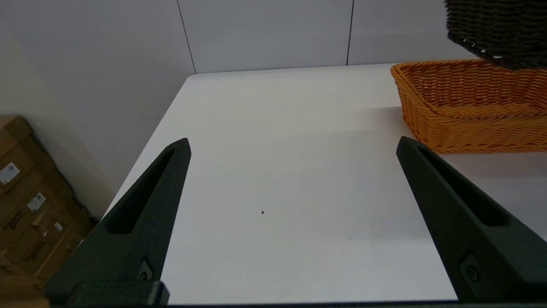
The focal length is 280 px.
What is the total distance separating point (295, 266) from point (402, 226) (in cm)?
14.4

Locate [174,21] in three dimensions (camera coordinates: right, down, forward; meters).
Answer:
(-0.232, -0.306, 0.616)

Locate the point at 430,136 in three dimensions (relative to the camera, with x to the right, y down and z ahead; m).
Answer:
(0.224, -0.031, 0.403)

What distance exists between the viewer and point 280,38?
2.131ft

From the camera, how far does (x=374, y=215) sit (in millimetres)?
355

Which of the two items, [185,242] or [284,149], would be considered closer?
[185,242]

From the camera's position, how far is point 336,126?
0.506 meters

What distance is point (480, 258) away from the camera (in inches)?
2.88

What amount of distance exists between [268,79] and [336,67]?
180 millimetres

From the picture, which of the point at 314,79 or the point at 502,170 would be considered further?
the point at 314,79

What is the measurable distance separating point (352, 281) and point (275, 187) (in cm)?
16.1

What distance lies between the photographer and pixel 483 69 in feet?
1.591

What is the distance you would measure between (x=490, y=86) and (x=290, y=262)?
0.487 m

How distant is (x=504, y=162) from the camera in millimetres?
417

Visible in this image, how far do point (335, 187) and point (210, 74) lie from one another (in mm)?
465

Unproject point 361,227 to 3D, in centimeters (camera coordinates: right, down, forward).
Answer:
(10.4, 8.6, 34.2)

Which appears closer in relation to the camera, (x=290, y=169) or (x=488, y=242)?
(x=488, y=242)

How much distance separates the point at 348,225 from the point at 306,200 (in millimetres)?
65

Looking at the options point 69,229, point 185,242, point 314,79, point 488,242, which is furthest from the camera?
point 69,229

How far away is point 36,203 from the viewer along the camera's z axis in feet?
2.765

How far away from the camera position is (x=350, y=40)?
0.659 m

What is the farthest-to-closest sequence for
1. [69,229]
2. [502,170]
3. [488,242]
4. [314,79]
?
[69,229] > [314,79] > [502,170] > [488,242]

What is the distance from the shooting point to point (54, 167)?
2.948 ft
